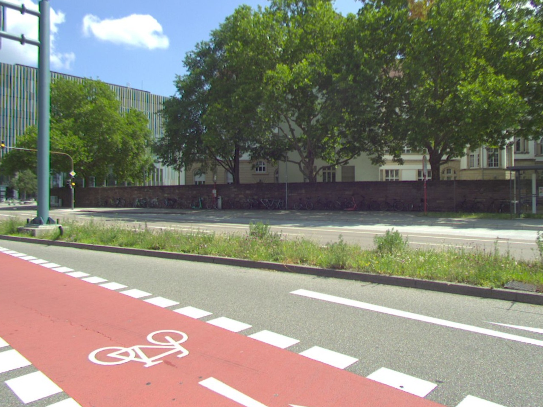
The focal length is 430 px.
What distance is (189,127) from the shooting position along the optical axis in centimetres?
3498

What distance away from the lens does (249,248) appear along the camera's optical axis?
8.40 meters

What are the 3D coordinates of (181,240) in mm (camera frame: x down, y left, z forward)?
(868, 2194, 10686)

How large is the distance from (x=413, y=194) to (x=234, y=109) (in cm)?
1440

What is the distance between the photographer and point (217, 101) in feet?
102

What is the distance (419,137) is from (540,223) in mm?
8319

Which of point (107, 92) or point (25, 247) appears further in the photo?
point (107, 92)

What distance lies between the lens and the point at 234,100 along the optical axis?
103 feet

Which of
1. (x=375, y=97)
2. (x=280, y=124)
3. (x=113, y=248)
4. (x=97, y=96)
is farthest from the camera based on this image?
(x=97, y=96)

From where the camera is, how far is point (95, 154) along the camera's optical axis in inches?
2322

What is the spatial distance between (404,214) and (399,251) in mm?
21081

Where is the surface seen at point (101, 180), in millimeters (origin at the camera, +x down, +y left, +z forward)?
(-2893, 21135, 54655)

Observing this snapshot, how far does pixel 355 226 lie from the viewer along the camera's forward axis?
21.6m

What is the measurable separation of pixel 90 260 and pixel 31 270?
1174 mm

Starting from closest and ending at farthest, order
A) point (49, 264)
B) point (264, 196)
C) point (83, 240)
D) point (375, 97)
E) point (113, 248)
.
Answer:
point (49, 264)
point (113, 248)
point (83, 240)
point (375, 97)
point (264, 196)

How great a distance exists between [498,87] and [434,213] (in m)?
8.07

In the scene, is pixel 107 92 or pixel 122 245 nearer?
pixel 122 245

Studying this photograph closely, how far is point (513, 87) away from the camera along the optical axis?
76.4 feet

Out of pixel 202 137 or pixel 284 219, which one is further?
pixel 202 137

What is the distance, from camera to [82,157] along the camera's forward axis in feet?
161

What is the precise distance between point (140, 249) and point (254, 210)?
27.1 m

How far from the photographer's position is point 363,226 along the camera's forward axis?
21.3 metres

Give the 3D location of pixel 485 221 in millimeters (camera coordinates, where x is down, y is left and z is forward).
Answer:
(848, -10361, 20014)
